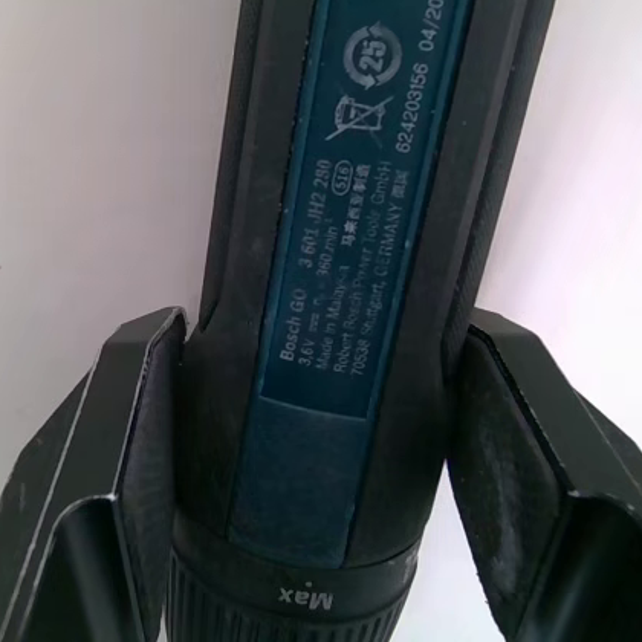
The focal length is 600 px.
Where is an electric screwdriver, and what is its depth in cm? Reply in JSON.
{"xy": [392, 26], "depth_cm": 6.3}
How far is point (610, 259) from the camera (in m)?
0.105
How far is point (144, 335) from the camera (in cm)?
8.2
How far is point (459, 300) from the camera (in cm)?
7.3
